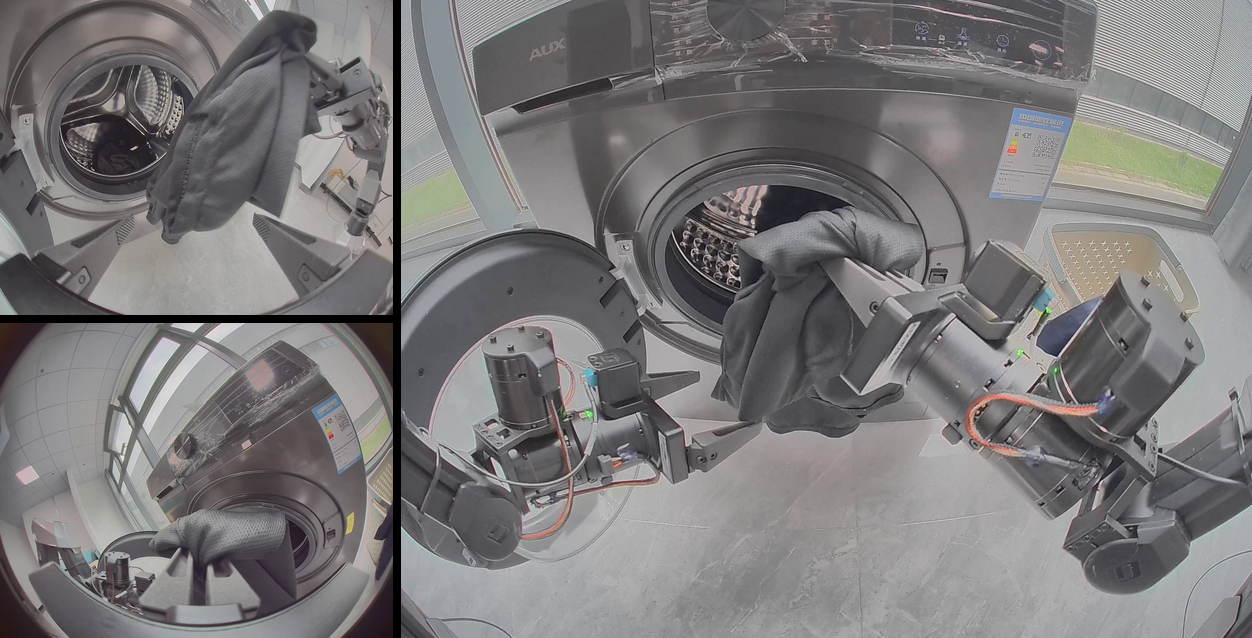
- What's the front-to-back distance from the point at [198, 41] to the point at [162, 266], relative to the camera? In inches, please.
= 8.9
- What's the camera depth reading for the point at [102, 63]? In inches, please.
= 4.2
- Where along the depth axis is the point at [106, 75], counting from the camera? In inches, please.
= 11.6
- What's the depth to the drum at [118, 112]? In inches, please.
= 15.8
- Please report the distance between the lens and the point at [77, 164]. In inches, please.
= 8.5
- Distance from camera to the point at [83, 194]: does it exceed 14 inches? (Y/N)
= N
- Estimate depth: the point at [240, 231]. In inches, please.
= 25.9
